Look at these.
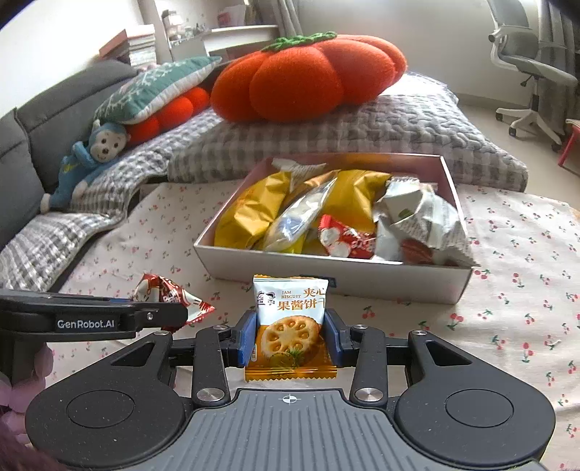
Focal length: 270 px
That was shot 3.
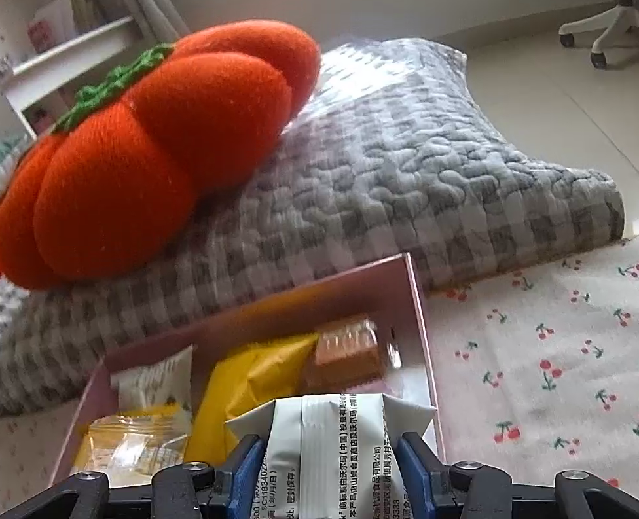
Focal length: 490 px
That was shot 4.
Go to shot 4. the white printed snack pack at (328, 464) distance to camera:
113 mm
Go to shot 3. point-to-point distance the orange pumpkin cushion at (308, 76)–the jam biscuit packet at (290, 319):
335 mm
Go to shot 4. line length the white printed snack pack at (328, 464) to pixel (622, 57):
1781 mm
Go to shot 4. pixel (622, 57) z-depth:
1344 mm
